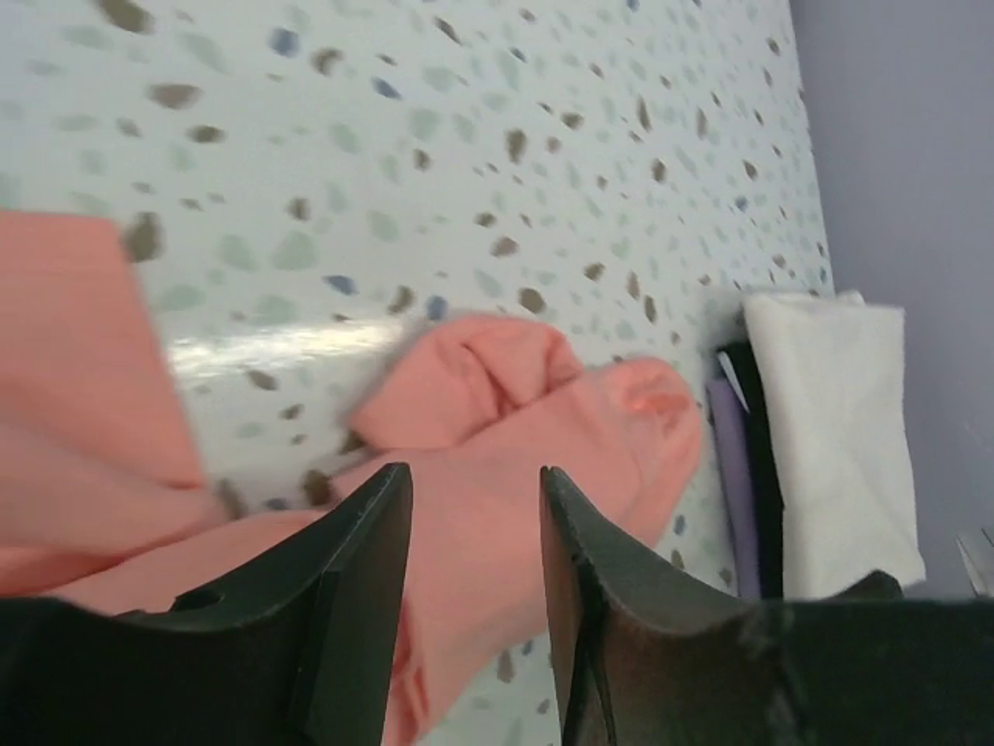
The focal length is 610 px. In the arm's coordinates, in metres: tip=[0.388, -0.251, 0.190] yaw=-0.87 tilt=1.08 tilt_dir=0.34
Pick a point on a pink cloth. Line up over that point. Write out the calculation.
Pink cloth: pixel (491, 400)
Where the gripper would land: (284, 467)
Offset right in the picture ~ 0.113 m
Offset up in the picture ~ 0.039 m
Picture right, in the arm's axes = (cos(yaw), sin(yaw)) = (cos(-0.87), sin(-0.87)) = (0.645, -0.764)
Picture up, in the arm's axes = (-sin(yaw), cos(yaw)) = (0.764, 0.645)
Move = offset right * picture right + offset up * picture up = 0.113 * (0.645, -0.764) + 0.039 * (0.764, 0.645) = (0.103, -0.061) m
Target = tip + move = (0.388, -0.251) + (0.103, -0.061) = (0.491, -0.312) m
Length of the move = sqrt(0.103**2 + (-0.061)**2) = 0.120 m
Lined up already (within 0.02 m)? 0.120 >= 0.02, so no
